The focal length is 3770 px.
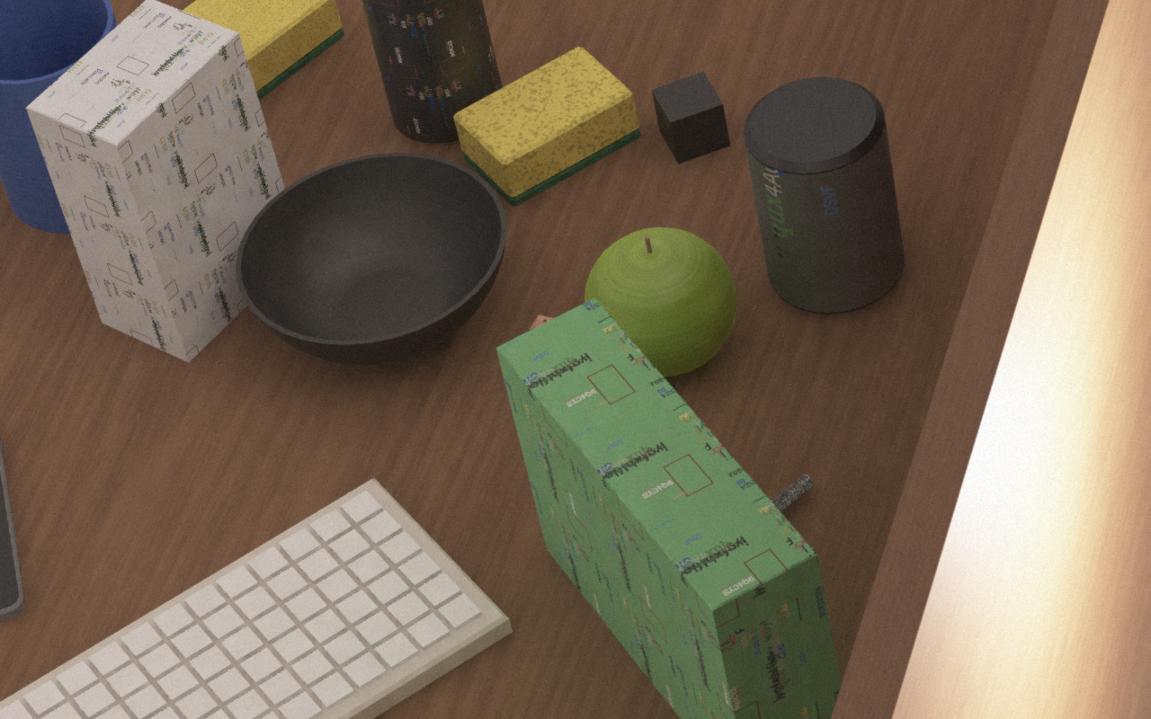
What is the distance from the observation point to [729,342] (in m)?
2.009

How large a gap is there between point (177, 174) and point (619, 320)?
0.251m

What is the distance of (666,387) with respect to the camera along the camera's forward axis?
1783mm

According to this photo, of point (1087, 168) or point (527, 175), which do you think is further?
point (527, 175)

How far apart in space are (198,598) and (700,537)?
325 mm

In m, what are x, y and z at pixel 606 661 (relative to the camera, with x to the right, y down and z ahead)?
(0.015, 0.150, 1.866)

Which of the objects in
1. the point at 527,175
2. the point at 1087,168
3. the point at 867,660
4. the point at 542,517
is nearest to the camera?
the point at 867,660

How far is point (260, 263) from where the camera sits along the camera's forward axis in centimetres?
206.1

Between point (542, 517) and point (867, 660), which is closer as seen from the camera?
point (867, 660)

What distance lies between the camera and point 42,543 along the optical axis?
198.8 centimetres

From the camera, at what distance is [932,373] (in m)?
1.969

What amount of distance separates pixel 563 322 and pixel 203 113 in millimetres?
284

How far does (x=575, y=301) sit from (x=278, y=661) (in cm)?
29.1

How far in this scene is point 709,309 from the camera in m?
1.955

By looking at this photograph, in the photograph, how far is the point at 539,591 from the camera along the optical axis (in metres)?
1.906

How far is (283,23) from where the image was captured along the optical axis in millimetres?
2208

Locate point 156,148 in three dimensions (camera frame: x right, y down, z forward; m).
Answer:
(-0.220, -0.111, 1.981)
